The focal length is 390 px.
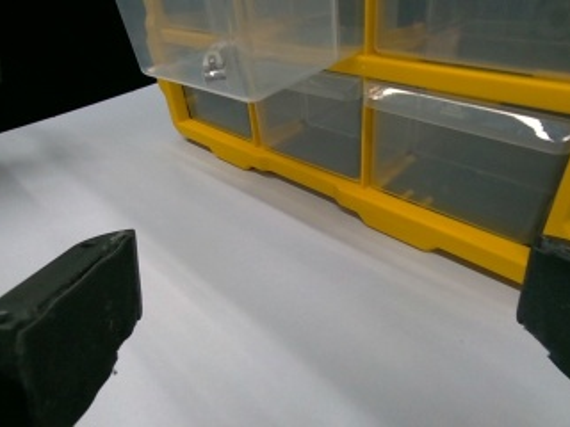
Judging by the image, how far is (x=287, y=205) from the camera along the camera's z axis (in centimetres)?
32.1

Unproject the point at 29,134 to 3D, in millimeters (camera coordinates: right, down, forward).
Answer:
(-338, -105, 512)

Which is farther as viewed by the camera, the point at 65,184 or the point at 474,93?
the point at 65,184

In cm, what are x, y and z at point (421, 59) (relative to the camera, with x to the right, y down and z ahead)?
(7.6, -8.6, 21.4)

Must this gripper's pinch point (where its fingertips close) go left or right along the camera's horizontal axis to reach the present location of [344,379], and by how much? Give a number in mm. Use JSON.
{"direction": "right", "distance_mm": 20}

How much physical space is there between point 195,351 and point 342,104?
0.186 m

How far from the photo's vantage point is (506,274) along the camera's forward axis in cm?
22.4

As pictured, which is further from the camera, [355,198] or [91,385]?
[355,198]

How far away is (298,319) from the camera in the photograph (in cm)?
22.7

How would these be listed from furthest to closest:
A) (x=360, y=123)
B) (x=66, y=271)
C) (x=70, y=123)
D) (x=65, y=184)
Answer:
(x=70, y=123) > (x=65, y=184) > (x=360, y=123) > (x=66, y=271)

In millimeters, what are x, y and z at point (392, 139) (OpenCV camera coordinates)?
(71, -49, 254)

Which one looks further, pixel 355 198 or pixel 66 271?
pixel 355 198

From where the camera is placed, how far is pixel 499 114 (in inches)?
7.53

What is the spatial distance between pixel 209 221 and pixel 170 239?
34 mm

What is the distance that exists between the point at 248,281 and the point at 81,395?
18.9cm

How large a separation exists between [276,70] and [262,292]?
0.134 metres

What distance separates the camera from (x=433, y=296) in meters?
0.230

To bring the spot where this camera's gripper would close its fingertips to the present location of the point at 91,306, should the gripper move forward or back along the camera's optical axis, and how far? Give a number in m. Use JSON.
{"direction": "back", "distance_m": 0.042}

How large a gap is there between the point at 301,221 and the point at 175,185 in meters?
0.137

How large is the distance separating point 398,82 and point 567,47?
8.3cm

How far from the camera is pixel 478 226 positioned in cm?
23.8

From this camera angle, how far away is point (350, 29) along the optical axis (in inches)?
8.87

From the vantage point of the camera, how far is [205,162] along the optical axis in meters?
0.399

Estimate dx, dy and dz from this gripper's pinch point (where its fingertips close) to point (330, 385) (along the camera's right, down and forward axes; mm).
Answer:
(13, 78, 81)

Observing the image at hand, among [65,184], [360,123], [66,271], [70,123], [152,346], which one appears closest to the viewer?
[66,271]

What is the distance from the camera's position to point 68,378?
0.064 meters

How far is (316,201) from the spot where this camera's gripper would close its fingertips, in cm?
21.1
